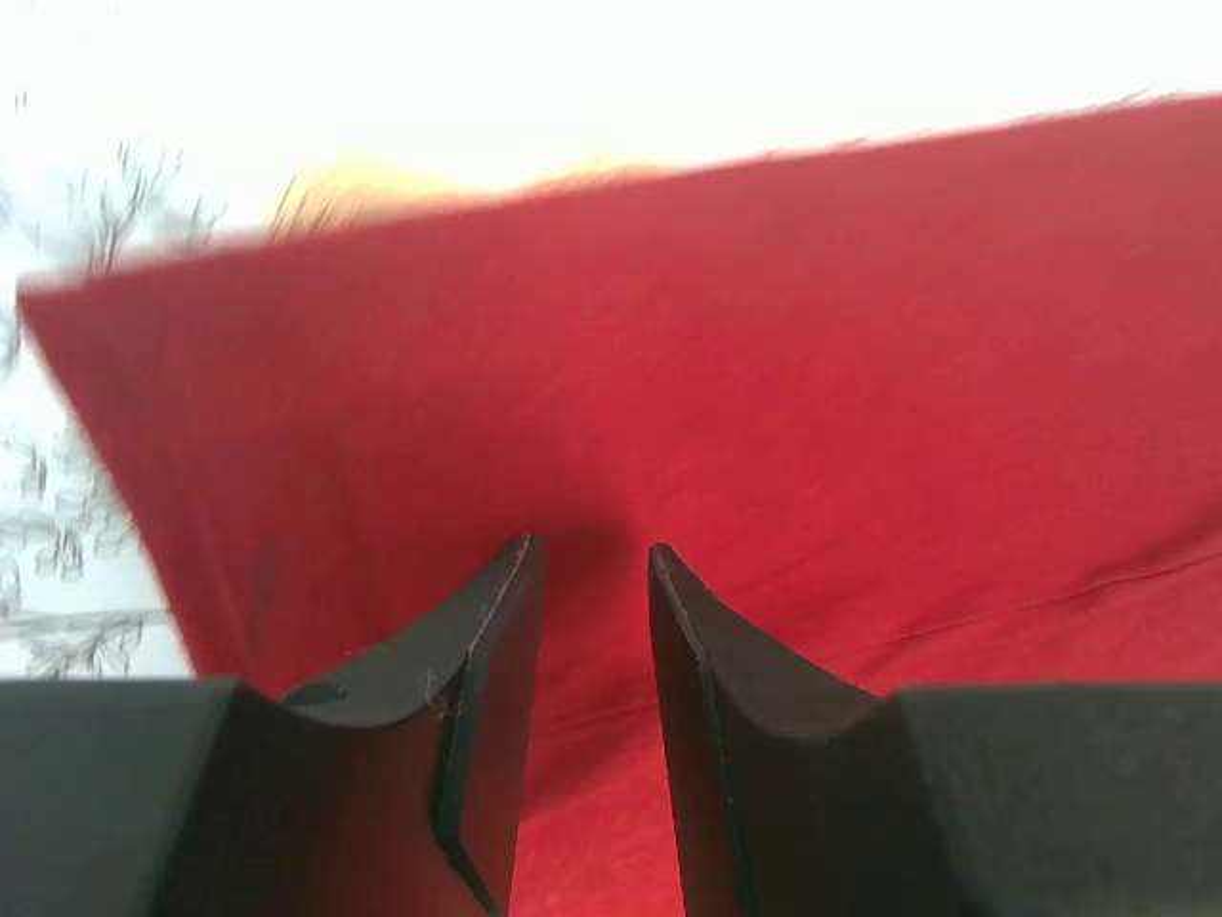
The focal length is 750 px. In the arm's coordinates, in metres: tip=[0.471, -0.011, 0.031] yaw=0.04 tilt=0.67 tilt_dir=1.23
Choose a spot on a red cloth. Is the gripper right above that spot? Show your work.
Red cloth: at (902, 383)
Spot straight below the gripper: (577, 540)
Gap right in the picture ≈ 0.074 m
Gap up in the picture ≈ 0.031 m
Picture right, in the arm's axes = (cos(yaw), sin(yaw)) = (cos(0.04), sin(0.04)) = (0.999, 0.040)
Picture up, in the arm's axes = (-sin(yaw), cos(yaw)) = (-0.040, 0.999)
Move = gap right × picture right + gap up × picture up = 0.074 × (0.999, 0.040) + 0.031 × (-0.040, 0.999) = (0.073, 0.034) m
Target = tip + move = (0.471, -0.011) + (0.073, 0.034) = (0.544, 0.023) m
Length of the move = √(0.073² + 0.034²) = 0.081 m
Lined up (within 0.02 m)? 0.081 ≥ 0.02, so no
